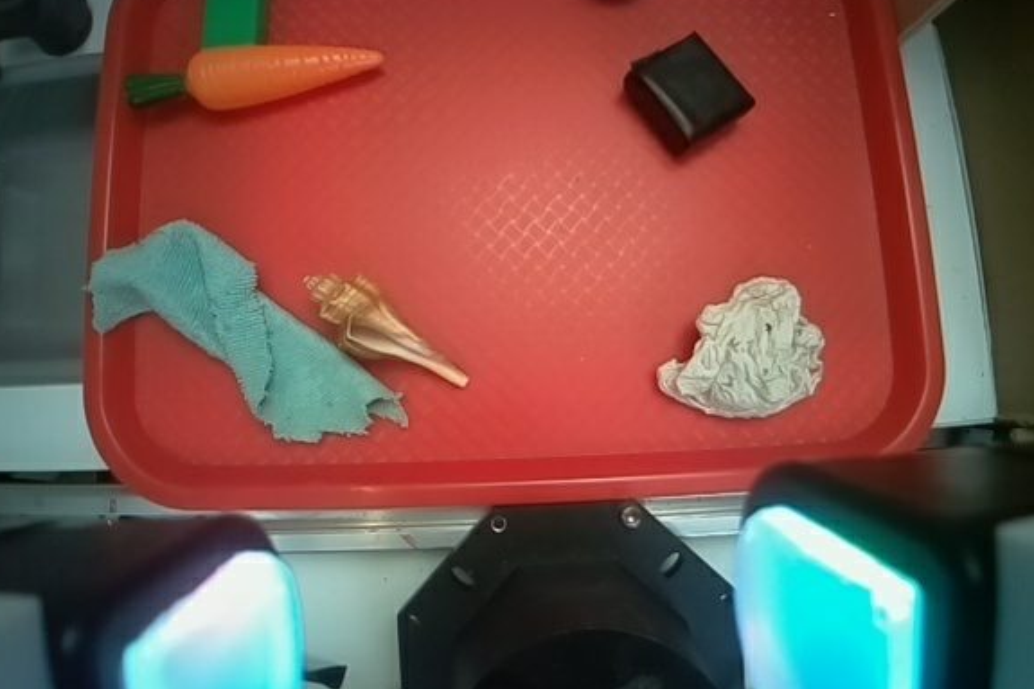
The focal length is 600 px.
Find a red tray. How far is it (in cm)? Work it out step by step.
Position in the image: (515, 447)
Endpoints: (91, 217), (920, 190)
Size in pixels = √((920 - 91)² + (217 - 190)²) = 829 px
Actual size ≈ 40.5 cm
Distance from the camera = focal length · actual size / size in pixels = 600 · 40.5 / 829 = 29.3 cm
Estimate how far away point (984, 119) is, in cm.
28.5
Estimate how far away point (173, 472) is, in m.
0.272
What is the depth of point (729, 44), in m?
0.300
